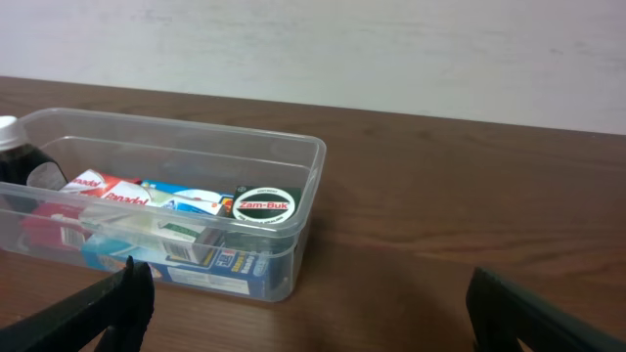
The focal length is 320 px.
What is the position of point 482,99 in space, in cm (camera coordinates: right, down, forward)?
(30.3, -13.3, 55.4)

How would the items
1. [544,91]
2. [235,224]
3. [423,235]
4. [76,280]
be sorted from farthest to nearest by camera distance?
[544,91], [423,235], [76,280], [235,224]

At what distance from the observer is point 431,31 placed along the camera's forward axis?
0.508 m

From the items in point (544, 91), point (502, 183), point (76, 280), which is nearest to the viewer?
point (76, 280)

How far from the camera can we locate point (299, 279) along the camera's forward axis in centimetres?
29.3

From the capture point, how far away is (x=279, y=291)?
0.268m

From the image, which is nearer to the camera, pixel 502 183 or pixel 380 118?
pixel 502 183

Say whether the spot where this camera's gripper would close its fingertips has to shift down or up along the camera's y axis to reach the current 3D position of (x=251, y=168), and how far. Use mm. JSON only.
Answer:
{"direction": "up", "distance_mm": 41}

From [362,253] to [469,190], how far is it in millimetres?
187

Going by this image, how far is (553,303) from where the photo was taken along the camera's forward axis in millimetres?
277

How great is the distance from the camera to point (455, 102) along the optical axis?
56.5 centimetres

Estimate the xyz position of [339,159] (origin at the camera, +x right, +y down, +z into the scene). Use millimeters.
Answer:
(43, -21, 461)

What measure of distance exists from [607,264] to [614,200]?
5.20 inches

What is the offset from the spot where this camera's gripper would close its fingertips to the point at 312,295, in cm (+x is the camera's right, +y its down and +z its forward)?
(0.2, 7.2, 18.4)

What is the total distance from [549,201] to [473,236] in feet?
0.441

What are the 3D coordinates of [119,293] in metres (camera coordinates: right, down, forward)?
(-0.047, 0.030, 0.078)

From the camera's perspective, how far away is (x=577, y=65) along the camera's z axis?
0.499 meters

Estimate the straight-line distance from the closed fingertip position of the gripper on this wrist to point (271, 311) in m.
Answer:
0.191

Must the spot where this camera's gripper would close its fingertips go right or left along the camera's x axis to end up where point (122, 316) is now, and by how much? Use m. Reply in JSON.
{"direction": "left", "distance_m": 0.048}

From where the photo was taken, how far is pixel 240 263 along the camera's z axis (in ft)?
0.837

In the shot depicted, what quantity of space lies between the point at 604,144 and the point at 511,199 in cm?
27.8

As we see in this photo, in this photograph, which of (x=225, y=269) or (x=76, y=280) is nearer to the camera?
(x=225, y=269)

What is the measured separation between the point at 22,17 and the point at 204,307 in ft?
2.383

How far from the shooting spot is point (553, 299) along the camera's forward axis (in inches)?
11.00

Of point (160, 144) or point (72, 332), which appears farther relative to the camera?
point (160, 144)

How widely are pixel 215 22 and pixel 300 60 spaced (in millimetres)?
163

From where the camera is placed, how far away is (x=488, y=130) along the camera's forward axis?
1.800 feet
